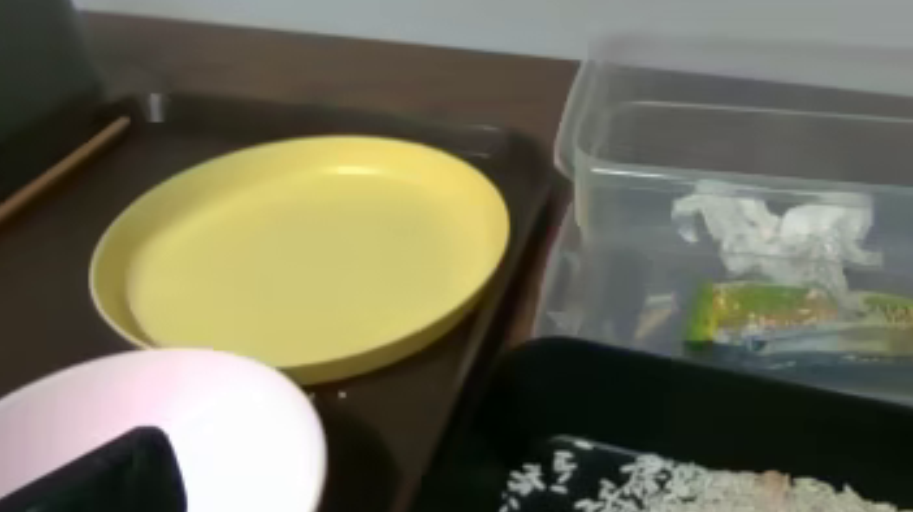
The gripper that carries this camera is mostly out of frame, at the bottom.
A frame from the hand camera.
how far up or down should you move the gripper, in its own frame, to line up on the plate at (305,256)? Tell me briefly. Move 12.4 cm down.
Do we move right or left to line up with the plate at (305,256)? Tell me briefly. The answer is left.
